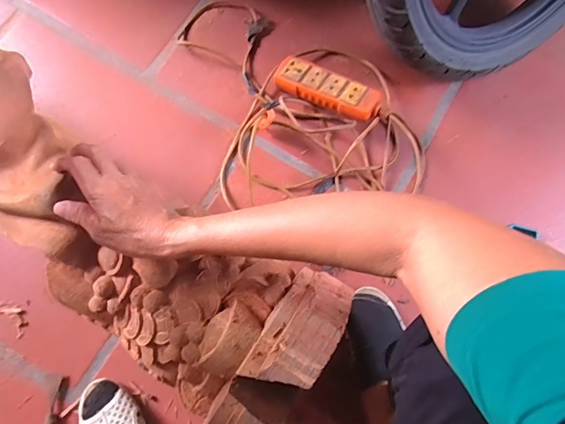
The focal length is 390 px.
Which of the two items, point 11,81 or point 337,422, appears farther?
point 337,422

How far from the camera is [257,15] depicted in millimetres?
768

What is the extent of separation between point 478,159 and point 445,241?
55.9 centimetres

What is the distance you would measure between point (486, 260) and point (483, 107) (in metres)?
0.66

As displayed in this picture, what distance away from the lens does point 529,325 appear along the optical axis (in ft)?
0.63

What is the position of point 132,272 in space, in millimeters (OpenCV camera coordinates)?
(-162, 65, 423)

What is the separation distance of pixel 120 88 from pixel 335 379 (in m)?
0.64

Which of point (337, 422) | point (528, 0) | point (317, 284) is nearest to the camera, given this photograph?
point (317, 284)

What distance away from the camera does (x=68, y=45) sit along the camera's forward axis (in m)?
0.75

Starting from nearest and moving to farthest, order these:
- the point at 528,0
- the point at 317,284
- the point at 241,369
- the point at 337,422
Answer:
the point at 241,369 → the point at 317,284 → the point at 337,422 → the point at 528,0

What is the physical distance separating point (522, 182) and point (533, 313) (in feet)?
2.08

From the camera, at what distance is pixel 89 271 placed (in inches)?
16.80

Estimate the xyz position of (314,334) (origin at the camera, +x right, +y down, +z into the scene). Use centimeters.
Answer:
(3.0, 11.6, 37.1)

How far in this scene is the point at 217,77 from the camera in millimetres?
747

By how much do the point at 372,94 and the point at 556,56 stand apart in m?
0.41

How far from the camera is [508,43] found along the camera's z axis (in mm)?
732

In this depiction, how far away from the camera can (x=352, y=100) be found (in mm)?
672

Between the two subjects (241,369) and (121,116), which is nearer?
(241,369)

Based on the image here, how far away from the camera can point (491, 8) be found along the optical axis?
0.75 meters

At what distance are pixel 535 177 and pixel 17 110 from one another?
2.658 feet

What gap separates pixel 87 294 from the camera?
0.43 meters

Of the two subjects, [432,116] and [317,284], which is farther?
[432,116]

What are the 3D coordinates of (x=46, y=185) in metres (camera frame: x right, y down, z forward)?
(-0.247, -0.027, 0.409)
